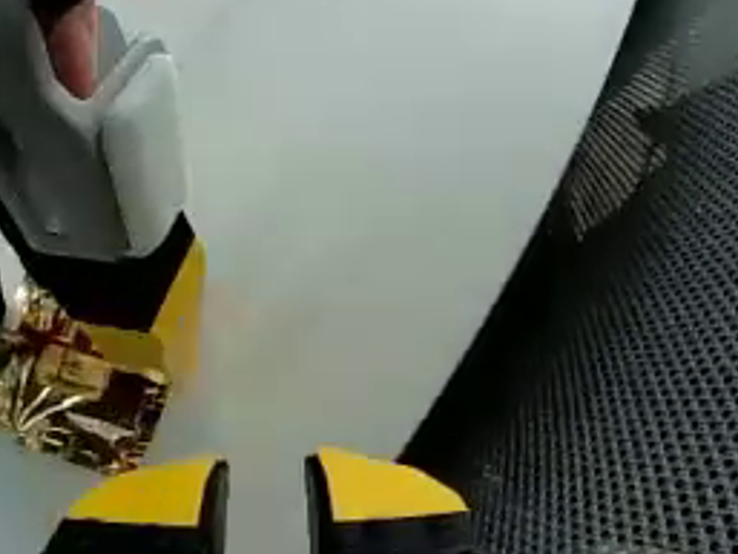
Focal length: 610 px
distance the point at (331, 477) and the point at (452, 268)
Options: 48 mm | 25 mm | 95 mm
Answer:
95 mm
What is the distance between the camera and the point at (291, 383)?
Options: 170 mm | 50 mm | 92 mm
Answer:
170 mm
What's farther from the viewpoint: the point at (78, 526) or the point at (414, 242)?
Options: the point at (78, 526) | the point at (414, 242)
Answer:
the point at (414, 242)
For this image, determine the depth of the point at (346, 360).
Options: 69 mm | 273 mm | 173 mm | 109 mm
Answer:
173 mm
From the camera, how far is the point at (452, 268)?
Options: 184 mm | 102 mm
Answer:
184 mm
